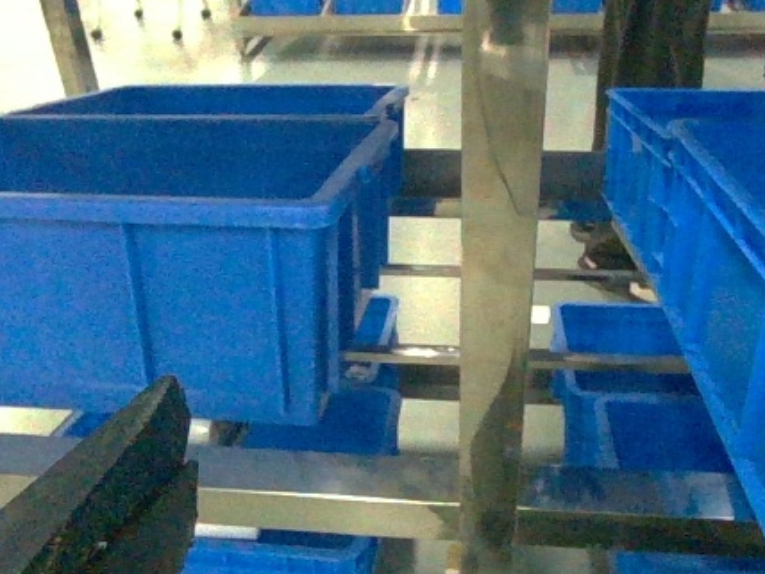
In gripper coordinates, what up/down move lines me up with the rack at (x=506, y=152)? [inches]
Down 2.7 inches.
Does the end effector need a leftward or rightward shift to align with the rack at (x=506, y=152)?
Right.
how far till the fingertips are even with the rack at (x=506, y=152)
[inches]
9.4 inches.
